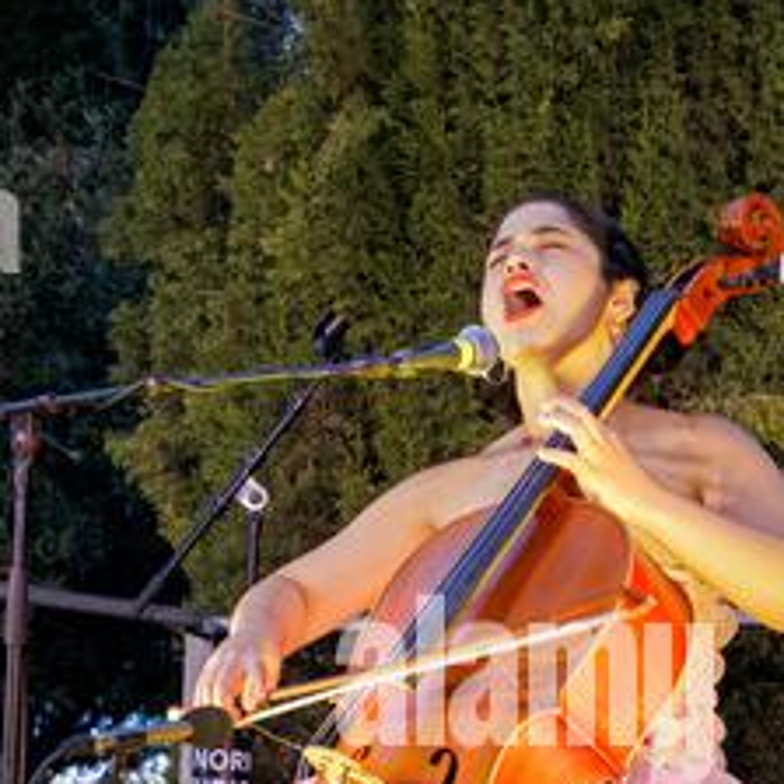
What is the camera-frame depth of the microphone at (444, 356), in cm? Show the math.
Opposite edges: (393, 365), (498, 347)
Real span parallel to the image plane ≈ 12.9 cm
Span in pixels = √((498 - 393)² + (365 - 347)²) = 107 px
Focal length ≈ 2570 px
Depth = focal length × real span / span in pixels = 2570 × 12.9 / 107 = 309.8 cm
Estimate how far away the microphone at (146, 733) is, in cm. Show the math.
Opposite edges: (73, 741), (235, 725)
Real span parallel to the image plane ≈ 16.6 cm
Span in pixels = √((235 - 73)² + (741 - 725)²) = 163 px
Depth = focal length × real span / span in pixels = 2570 × 16.6 / 163 = 261.7 cm
